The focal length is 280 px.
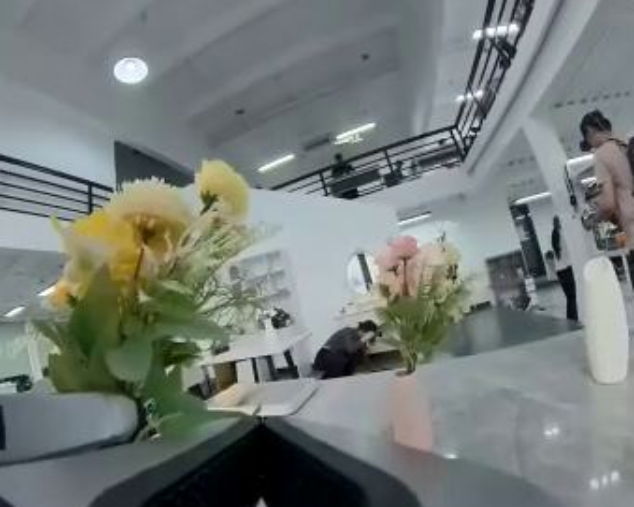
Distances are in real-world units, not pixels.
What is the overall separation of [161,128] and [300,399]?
5.800 m

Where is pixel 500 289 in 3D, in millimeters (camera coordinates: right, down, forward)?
(3411, 610, 4909)

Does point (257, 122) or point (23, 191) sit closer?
point (23, 191)

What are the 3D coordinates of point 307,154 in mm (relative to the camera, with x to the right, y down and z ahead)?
(-212, -2724, 7617)

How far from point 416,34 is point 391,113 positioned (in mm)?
2376

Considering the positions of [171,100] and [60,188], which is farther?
[171,100]

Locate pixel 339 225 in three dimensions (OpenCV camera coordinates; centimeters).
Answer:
(30.5, -37.7, 383.3)

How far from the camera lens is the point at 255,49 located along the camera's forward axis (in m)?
4.435

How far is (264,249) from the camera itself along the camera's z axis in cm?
381.8

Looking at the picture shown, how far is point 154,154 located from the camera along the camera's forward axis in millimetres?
4705

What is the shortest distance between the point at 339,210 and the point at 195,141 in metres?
3.877

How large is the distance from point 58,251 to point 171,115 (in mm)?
3663

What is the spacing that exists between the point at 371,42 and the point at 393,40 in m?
0.438

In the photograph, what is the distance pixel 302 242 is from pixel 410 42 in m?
4.459

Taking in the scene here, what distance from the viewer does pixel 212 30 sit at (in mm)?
3787

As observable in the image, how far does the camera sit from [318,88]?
569.8cm

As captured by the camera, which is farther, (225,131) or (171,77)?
(225,131)

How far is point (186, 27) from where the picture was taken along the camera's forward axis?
352.4 centimetres

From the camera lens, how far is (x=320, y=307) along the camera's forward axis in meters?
3.671

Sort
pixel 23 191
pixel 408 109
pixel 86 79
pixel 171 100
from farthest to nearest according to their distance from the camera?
pixel 408 109 > pixel 171 100 > pixel 86 79 > pixel 23 191

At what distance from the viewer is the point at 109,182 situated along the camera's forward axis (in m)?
3.816

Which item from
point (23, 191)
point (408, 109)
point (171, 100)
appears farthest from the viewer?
point (408, 109)

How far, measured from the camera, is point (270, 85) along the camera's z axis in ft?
17.306
